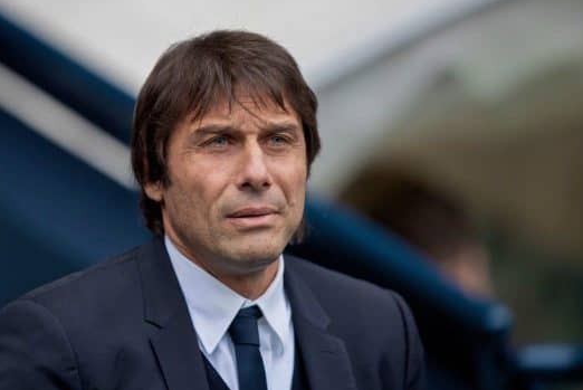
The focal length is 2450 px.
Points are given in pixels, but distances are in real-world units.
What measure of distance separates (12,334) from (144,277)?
1.38ft

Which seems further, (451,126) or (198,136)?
(451,126)

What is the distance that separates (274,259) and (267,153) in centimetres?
22

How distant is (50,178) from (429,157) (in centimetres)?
646

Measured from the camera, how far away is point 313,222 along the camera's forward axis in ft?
21.2

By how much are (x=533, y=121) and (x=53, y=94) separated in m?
6.84

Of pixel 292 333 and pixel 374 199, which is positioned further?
pixel 374 199

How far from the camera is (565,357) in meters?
7.76

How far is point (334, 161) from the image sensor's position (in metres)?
13.4

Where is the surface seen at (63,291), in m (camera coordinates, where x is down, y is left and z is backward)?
(0.20, 0.48, -5.11)

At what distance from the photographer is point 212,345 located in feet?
16.9

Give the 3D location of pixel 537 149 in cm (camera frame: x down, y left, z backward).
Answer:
(-25, -136, -1355)

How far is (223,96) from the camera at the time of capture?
5.06 metres

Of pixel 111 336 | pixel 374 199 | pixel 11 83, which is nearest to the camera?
pixel 111 336

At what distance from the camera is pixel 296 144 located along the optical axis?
5.23 m

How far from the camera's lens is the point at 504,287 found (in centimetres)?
1364

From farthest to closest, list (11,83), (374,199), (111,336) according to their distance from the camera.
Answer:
(374,199) > (11,83) > (111,336)

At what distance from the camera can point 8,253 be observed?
7577mm

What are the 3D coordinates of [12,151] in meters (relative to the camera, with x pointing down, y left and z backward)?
(-0.13, 0.84, -7.35)

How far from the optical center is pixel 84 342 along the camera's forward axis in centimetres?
497

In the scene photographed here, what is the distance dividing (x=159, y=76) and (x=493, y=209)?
347 inches

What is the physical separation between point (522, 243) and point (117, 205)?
274 inches

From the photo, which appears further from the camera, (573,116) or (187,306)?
(573,116)
